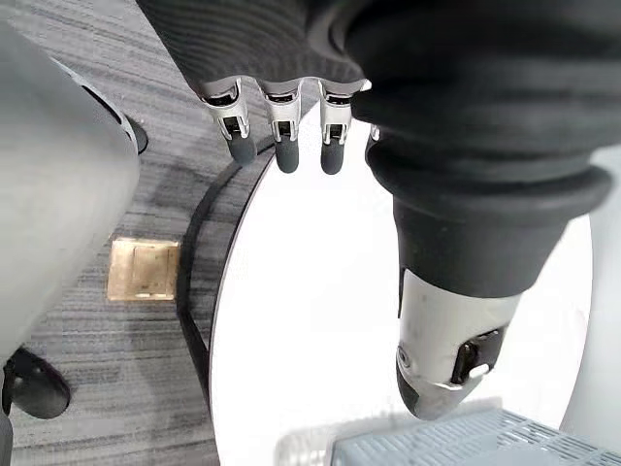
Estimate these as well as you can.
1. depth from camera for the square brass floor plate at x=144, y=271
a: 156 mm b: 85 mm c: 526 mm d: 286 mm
c
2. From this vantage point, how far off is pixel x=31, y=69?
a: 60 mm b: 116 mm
b
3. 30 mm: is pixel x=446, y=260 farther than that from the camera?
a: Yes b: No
a
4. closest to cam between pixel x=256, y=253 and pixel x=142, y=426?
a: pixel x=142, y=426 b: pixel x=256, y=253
b
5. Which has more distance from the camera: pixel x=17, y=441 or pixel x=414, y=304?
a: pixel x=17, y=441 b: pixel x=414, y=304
a
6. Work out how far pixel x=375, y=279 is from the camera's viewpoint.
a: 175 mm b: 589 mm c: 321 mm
c
